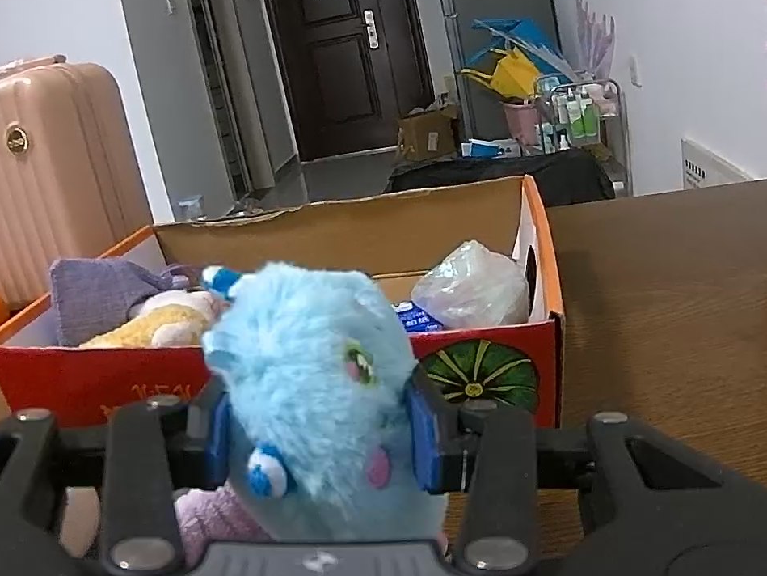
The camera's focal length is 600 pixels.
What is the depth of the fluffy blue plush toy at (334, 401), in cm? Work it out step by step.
Physical size: about 3.4 cm
Edge pixels: (232, 421), (403, 388)
Apparent size = sqrt((403 - 232)^2 + (421 - 388)^2) = 174 px
Depth = focal length * physical size / apparent size = 600 * 3.4 / 174 = 11.7 cm
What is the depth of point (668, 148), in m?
1.404
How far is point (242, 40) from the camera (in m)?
3.948
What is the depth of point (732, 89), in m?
0.946
